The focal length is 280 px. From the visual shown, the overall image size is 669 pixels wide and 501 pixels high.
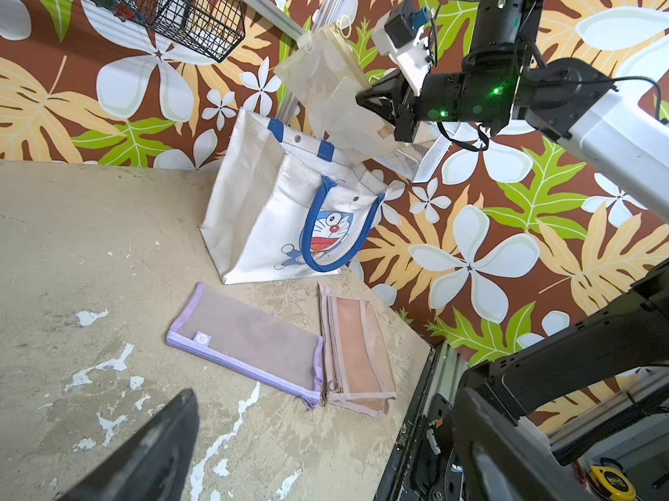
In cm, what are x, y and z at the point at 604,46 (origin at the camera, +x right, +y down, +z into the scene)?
(47.7, -33.9, 50.7)

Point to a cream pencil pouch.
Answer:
(331, 99)

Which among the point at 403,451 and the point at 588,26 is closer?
the point at 403,451

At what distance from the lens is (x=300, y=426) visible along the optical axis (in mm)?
369

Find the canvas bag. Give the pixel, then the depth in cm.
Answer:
[258, 217], 43.7 cm

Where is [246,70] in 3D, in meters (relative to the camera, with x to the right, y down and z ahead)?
(-0.215, -0.413, 0.676)

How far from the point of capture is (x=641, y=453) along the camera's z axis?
59.9 cm

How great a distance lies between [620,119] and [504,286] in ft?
1.383

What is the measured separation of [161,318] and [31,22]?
16.79 inches

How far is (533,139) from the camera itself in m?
0.578

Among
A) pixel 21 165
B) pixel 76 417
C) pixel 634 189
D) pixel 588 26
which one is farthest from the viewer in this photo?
pixel 588 26

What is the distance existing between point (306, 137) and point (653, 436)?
0.881 m

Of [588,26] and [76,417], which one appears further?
[588,26]

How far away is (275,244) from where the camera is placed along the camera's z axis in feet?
1.597

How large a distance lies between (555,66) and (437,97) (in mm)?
120

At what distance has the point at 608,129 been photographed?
0.973 feet

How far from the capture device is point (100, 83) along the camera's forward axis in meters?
0.474

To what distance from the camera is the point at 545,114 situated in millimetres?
315

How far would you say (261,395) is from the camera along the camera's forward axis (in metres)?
0.370
